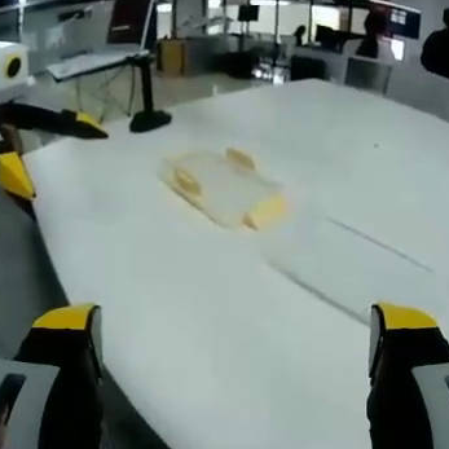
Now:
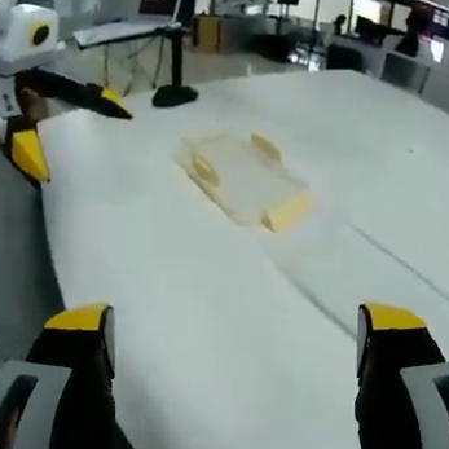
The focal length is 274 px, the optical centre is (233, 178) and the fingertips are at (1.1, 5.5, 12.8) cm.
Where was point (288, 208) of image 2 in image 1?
[267, 208]
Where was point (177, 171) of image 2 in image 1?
[161, 187]
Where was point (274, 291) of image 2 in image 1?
[265, 281]
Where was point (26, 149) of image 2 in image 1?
[10, 169]
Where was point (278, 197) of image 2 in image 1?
[257, 199]
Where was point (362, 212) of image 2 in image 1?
[338, 206]
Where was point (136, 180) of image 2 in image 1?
[122, 199]
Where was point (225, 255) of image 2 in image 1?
[215, 254]
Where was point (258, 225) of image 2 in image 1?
[240, 226]
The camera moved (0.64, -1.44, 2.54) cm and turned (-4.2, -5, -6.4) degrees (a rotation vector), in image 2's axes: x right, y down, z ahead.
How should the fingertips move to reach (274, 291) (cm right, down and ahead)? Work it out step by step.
Match in image 1: (265, 281)
Lens distortion: too large to triangulate
Depth by eye ≈ 21.7 cm
Right of the camera ≈ 3.5 cm
Down from the camera ≈ 9.6 cm
From the fingertips = (right, down, depth) − fingertips = (3.5, 9.6, 21.7) − (1.1, 5.5, 12.8) = (2.4, 4.1, 8.9) cm
Between the fingers? no
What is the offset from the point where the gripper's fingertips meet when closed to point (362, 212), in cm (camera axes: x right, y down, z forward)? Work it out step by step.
Match in image 1: (338, 206)
Lens distortion: too large to triangulate
Depth by eye ≈ 30.7 cm
Right of the camera ≈ 15.8 cm
Down from the camera ≈ 4.2 cm
From the fingertips = (right, down, depth) − fingertips = (15.8, 4.2, 30.7) − (1.1, 5.5, 12.8) = (14.7, -1.3, 17.9) cm
Between the fingers? no
